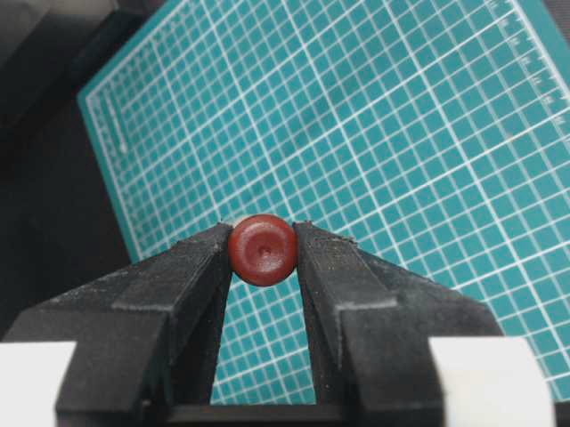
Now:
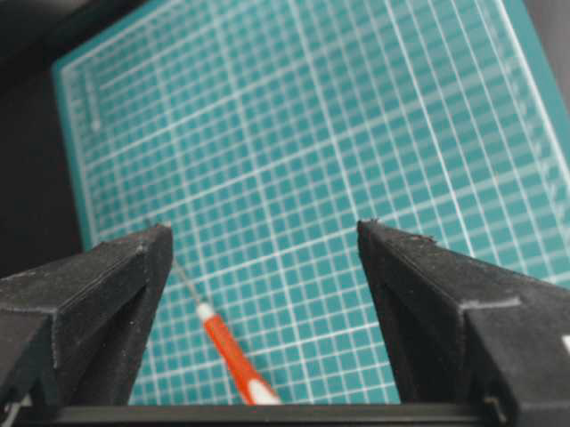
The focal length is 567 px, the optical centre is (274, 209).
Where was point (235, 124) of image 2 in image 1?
[246, 126]
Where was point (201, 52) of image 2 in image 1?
[205, 59]
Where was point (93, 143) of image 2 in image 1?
[123, 165]
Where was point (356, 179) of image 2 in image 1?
[368, 161]
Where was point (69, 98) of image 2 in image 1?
[97, 125]
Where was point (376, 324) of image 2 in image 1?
hidden
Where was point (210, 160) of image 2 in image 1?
[229, 165]
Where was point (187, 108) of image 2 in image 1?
[201, 116]
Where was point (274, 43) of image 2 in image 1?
[270, 36]
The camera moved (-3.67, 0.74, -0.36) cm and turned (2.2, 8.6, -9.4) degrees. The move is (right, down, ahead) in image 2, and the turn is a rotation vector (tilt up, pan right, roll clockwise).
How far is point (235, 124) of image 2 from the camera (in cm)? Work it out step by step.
Match in image 1: (246, 126)
Lens distortion: small
With the camera's turn undone = (246, 126) rotated by (-2.2, -8.6, 9.4) degrees = (173, 136)
Parallax in x = 173 - 235 = -62 px
Pixels from centre = 173 - 274 = -101 px
Depth = (focal length * move right - pixels from centre * move ahead) / parallax = (567 * (-3.67) - (-101) * (-0.36)) / (-62) = (-2080.89 - 36.36) / (-62) = -2117.25 / (-62) = 34.1 cm
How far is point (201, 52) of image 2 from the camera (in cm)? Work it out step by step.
Match in image 1: (205, 59)
Lens distortion: small
With the camera's turn undone = (205, 59) rotated by (-2.2, -8.6, 9.4) degrees = (142, 62)
Parallax in x = 142 - 201 = -59 px
Pixels from centre = 142 - 274 = -132 px
Depth = (focal length * move right - pixels from centre * move ahead) / parallax = (567 * (-3.67) - (-132) * (-0.36)) / (-59) = (-2080.89 - 47.52) / (-59) = -2128.41 / (-59) = 36.1 cm
